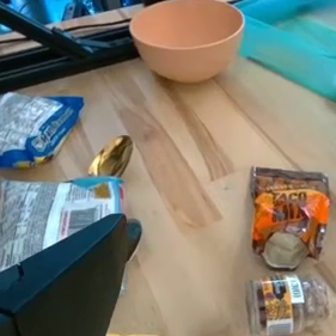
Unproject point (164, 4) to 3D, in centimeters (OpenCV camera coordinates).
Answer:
(-0.3, -23.1, 55.4)

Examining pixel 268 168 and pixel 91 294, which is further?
pixel 268 168

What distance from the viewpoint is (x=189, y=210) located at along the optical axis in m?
0.38

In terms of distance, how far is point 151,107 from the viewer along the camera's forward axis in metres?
0.51

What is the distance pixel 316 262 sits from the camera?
1.051 feet

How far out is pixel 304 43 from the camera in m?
0.47

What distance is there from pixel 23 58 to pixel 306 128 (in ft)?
1.36

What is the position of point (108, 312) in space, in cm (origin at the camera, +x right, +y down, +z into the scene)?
(-1.4, 3.4, 9.5)

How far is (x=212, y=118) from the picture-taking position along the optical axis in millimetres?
476

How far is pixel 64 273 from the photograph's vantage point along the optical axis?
75mm

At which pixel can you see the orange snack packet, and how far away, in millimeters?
(288,213), 331 millimeters

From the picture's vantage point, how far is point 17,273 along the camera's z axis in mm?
76

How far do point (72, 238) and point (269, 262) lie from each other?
0.848 feet

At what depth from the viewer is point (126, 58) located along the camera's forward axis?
1.950 feet

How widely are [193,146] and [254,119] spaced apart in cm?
8.6

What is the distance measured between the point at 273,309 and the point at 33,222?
0.629 ft

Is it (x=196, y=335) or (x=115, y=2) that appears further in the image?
(x=115, y=2)

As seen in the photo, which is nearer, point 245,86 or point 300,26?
point 245,86
